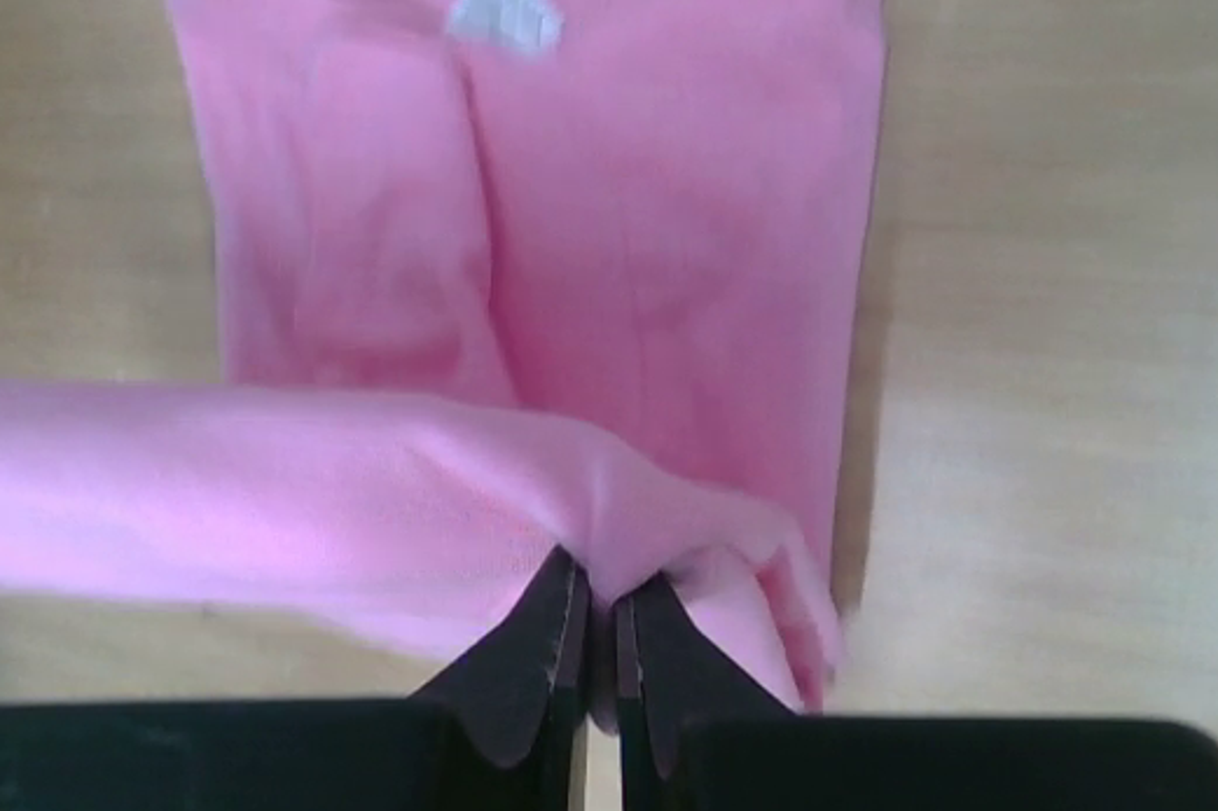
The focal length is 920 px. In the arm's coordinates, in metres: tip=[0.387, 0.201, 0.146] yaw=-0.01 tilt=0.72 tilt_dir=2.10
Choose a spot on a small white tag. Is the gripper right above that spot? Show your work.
Small white tag: at (506, 12)
Going straight down, the gripper lands at: (789, 413)
Offset right in the picture ≈ -0.086 m
Offset up in the picture ≈ 0.108 m
Picture right, in the arm's axes = (cos(yaw), sin(yaw)) = (cos(-0.01), sin(-0.01)) = (1.000, -0.010)
Picture up, in the arm's axes = (-sin(yaw), cos(yaw)) = (0.010, 1.000)
Move = offset right * picture right + offset up * picture up = -0.086 * (1.000, -0.010) + 0.108 * (0.010, 1.000) = (-0.085, 0.109) m
Goal = tip + move = (0.387, 0.201) + (-0.085, 0.109) = (0.302, 0.310) m
Length of the move = sqrt((-0.085)^2 + 0.109^2) = 0.138 m
Lined up (within 0.02 m)? 0.138 >= 0.02, so no
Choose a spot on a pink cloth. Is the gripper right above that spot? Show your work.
Pink cloth: at (541, 295)
Going straight down, the gripper lands at: (789, 413)
Offset right in the picture ≈ -0.078 m
Offset up in the picture ≈ 0.029 m
Picture right, in the arm's axes = (cos(yaw), sin(yaw)) = (cos(-0.01), sin(-0.01)) = (1.000, -0.010)
Picture up, in the arm's axes = (-sin(yaw), cos(yaw)) = (0.010, 1.000)
Move = offset right * picture right + offset up * picture up = -0.078 * (1.000, -0.010) + 0.029 * (0.010, 1.000) = (-0.078, 0.030) m
Goal = tip + move = (0.387, 0.201) + (-0.078, 0.030) = (0.309, 0.231) m
Length of the move = sqrt((-0.078)^2 + 0.030^2) = 0.084 m
Lined up (within 0.02 m)? 0.084 >= 0.02, so no
